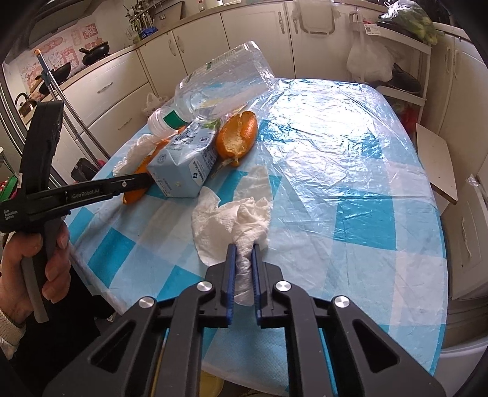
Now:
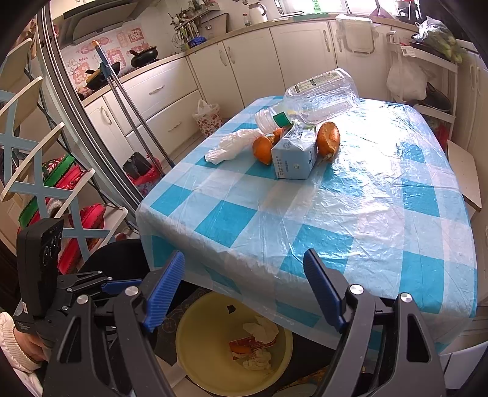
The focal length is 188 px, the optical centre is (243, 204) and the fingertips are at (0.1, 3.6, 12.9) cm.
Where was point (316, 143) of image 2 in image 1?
[211, 146]
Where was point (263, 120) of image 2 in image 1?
[155, 123]
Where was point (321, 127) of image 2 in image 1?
[228, 121]
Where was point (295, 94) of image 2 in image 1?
[184, 86]
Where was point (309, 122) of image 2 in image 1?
[212, 117]
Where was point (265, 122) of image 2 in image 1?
[157, 126]
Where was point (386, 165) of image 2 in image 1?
[318, 167]
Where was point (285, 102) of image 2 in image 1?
[176, 97]
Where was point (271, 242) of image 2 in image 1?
[139, 287]
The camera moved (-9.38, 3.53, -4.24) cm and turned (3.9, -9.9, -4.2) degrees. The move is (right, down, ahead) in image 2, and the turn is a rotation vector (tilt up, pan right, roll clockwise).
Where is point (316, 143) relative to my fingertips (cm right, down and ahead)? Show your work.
Match in image 1: (211, 146)
Lens distortion: too large to triangulate
Depth by eye ≈ 23.2 cm
Right of the camera ≈ 9.9 cm
Down from the camera ≈ -8.3 cm
Offset = (right, down, depth) - fingertips = (9.9, -8.3, 23.2) - (0.1, 3.6, 12.9) = (9.8, -11.9, 10.3) cm
Between the fingers? no
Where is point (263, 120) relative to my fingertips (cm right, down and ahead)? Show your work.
Match in image 1: (155, 123)
Lens distortion: too large to triangulate
Depth by eye ≈ 25.7 cm
Right of the camera ≈ 3.0 cm
Down from the camera ≈ -12.5 cm
Offset = (right, down, depth) - fingertips = (3.0, -12.5, 25.7) - (0.1, 3.6, 12.9) = (2.9, -16.1, 12.8) cm
Between the fingers? no
